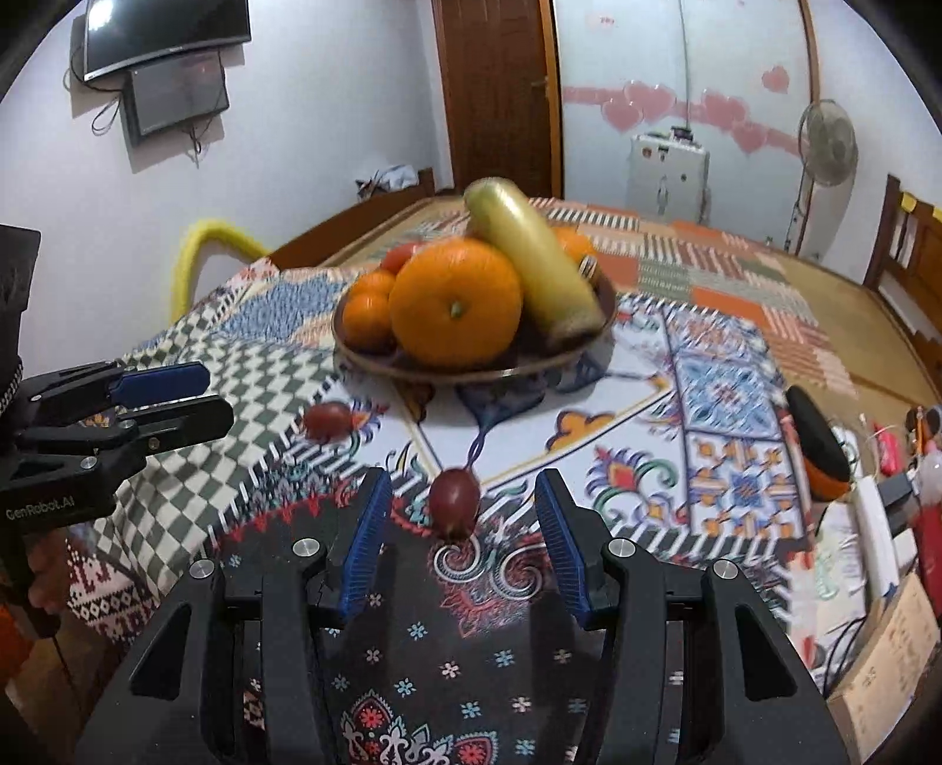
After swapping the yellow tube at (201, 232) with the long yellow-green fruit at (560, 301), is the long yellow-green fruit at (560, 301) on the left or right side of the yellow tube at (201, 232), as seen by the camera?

left

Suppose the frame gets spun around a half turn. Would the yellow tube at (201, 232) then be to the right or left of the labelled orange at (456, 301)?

right

